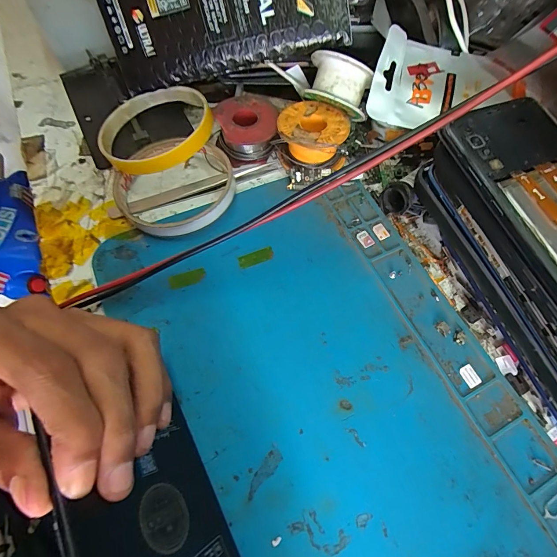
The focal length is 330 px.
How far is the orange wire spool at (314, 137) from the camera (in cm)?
25.5
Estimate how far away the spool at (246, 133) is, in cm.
25.9
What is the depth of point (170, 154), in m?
0.235
